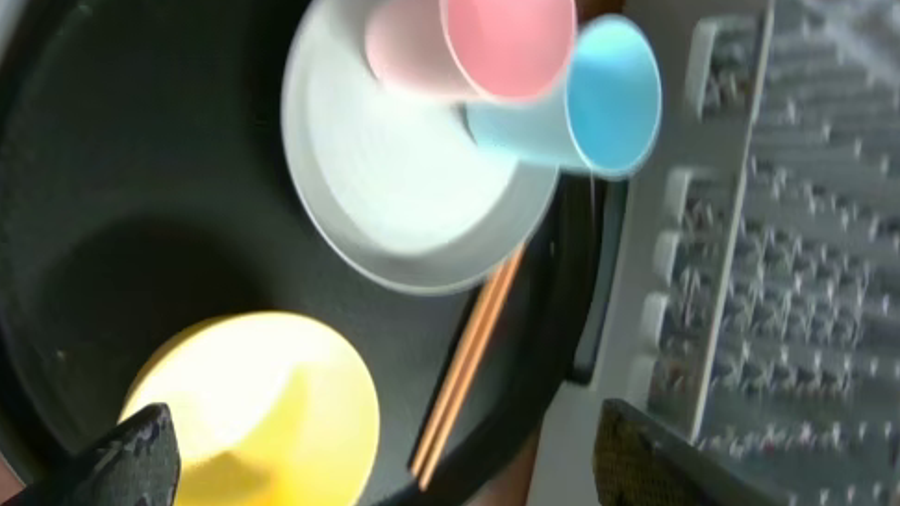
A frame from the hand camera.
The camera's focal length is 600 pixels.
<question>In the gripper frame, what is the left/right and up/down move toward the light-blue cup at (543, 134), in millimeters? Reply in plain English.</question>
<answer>The in-plane displacement from the gripper axis to the light-blue cup at (543, 134) amounts to 76 mm right and 21 mm down.</answer>
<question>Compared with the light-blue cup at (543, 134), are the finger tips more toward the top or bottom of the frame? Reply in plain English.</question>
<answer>The finger tips are closer to the bottom edge than the light-blue cup at (543, 134).</answer>
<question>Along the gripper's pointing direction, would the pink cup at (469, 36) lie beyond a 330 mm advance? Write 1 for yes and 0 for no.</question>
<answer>0</answer>
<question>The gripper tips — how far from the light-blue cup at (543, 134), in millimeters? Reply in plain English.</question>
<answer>Measured at the fingertips, my distance to the light-blue cup at (543, 134) is 231 mm.</answer>
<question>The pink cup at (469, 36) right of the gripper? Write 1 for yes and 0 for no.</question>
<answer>1</answer>
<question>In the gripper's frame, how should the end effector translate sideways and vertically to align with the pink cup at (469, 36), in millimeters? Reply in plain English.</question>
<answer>To center the pink cup at (469, 36) on the tool axis, the gripper moves 33 mm right and 30 mm up.</answer>
